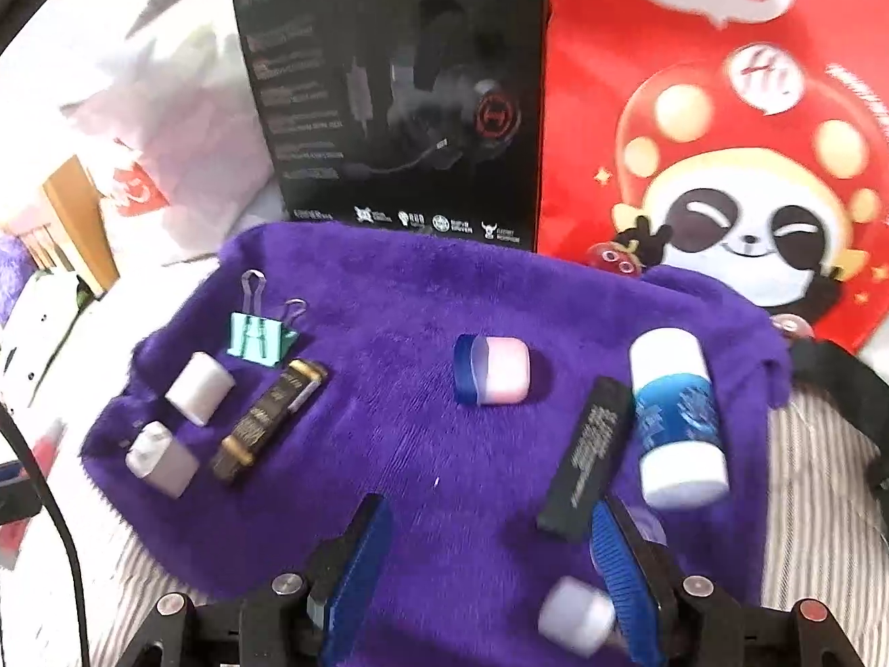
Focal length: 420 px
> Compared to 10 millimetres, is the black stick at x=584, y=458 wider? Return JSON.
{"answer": true}
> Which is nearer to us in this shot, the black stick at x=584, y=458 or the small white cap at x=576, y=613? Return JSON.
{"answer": "small white cap"}
